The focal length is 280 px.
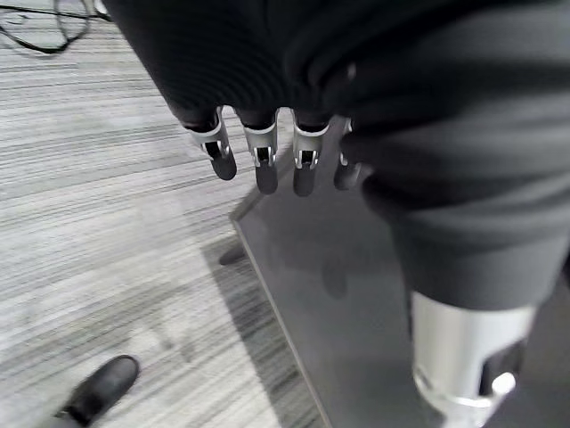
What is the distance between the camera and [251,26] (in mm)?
62

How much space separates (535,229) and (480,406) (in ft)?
0.224

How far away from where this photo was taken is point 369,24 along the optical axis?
52 millimetres

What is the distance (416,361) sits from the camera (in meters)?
0.112

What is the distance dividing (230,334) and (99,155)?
47.3 centimetres

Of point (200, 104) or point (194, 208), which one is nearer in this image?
point (200, 104)

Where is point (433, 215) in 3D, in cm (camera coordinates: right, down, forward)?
(3.7, -0.4, 7.2)

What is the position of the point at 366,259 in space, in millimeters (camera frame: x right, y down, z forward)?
(74, 28, 275)

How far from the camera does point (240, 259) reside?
2.201ft

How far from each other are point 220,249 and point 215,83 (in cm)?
59.6

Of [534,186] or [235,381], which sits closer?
[534,186]

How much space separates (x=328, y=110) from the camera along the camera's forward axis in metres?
0.080

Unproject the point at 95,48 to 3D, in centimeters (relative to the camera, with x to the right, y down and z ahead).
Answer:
(-44.8, -41.7, 63.6)

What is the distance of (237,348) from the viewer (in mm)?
617

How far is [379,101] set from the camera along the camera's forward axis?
0.208ft

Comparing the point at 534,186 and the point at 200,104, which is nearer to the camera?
the point at 534,186

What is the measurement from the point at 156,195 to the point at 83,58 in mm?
347

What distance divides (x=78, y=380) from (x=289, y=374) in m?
0.411

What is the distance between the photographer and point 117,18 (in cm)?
6.9

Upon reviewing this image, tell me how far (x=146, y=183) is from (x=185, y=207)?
0.095 meters

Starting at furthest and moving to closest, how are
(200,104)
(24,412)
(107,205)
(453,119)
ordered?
(107,205)
(24,412)
(200,104)
(453,119)

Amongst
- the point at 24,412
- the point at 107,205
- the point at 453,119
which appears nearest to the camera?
the point at 453,119

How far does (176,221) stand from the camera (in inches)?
24.62
